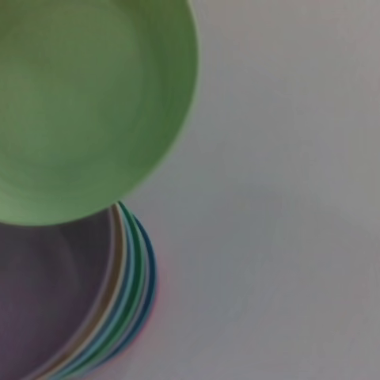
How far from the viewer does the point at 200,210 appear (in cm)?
54.6

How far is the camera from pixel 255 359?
497mm

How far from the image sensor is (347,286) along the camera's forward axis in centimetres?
50.3

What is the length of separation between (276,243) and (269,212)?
3.6cm

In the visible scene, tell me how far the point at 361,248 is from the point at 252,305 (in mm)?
130

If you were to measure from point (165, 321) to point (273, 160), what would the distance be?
21.6 centimetres

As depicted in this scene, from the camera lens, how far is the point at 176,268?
53.3 cm

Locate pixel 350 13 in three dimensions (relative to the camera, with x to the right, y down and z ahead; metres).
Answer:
(0.177, -0.196, 0.538)

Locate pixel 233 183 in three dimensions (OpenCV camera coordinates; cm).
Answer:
(4.9, -0.8, 54.7)

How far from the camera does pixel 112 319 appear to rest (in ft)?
1.113

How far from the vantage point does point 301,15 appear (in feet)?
1.779

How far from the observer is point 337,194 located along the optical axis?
531mm

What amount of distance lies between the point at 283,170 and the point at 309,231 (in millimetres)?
74

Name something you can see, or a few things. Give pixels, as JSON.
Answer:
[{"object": "lilac plate", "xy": [48, 301]}]

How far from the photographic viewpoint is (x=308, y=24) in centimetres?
54.2
